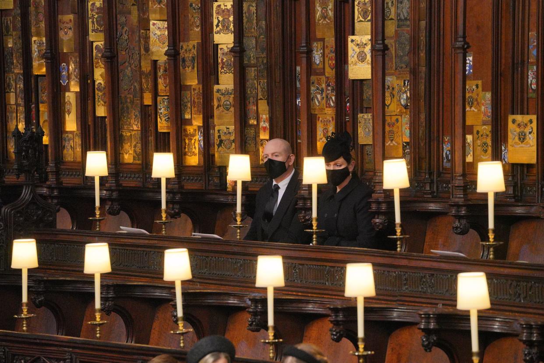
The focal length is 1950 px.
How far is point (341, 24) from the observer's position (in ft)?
63.8

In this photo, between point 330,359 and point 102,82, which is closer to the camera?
point 330,359

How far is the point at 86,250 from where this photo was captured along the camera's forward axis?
41.3ft

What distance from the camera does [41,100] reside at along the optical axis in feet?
80.6

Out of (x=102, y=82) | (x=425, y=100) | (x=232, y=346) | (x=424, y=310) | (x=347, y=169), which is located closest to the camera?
(x=232, y=346)

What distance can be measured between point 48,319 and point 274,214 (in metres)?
2.09

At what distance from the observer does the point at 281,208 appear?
645 inches

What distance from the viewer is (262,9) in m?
20.5

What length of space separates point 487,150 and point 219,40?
4547 mm

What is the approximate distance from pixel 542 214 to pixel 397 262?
249 centimetres

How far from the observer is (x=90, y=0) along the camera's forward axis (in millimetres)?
23141

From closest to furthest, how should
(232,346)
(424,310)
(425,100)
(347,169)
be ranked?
(232,346)
(424,310)
(347,169)
(425,100)

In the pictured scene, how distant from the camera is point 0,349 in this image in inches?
484

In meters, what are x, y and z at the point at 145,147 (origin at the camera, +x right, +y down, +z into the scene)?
(-1.45, -0.38, 22.25)

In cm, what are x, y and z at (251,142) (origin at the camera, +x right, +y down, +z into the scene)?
(-22, -41, 2069)

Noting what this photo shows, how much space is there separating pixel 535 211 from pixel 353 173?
1470 mm

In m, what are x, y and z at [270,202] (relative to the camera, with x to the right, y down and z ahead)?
(-0.01, 0.18, 16.61)

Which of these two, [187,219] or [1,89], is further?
[1,89]

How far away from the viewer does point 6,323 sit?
16.5m

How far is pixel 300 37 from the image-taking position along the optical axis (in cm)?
1995

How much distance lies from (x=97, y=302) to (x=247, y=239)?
13.6 feet

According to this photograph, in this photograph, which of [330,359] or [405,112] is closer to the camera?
[330,359]

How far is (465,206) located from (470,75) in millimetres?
2866
